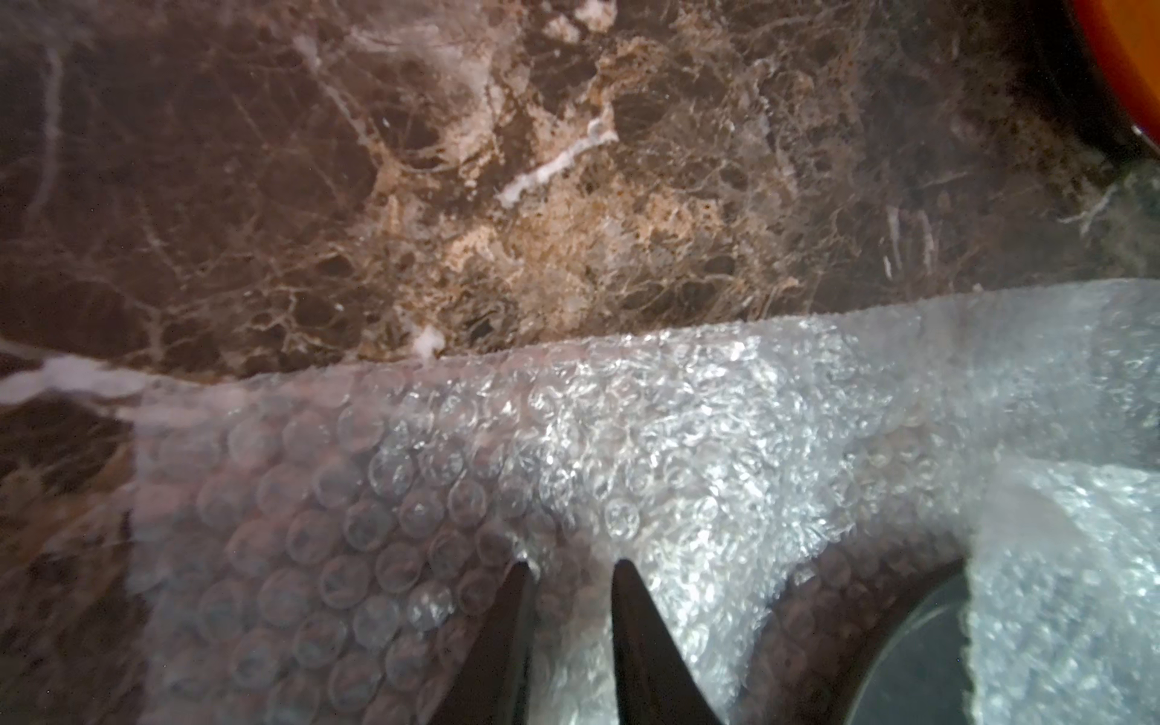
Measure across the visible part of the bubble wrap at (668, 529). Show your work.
Physical size ≈ 24.2 cm
Edges: (132, 588), (984, 495)
Size in pixels = √((984 - 132)² + (588 - 495)²) = 857 px
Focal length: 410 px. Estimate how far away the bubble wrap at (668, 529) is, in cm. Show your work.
Depth = focal length · physical size / size in pixels = 410 · 24.2 / 857 = 11.6 cm
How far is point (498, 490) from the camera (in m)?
0.100
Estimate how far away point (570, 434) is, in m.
0.107
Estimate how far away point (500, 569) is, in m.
0.098
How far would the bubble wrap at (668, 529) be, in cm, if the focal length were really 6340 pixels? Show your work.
Depth = focal length · physical size / size in pixels = 6340 · 24.2 / 857 = 179.0 cm
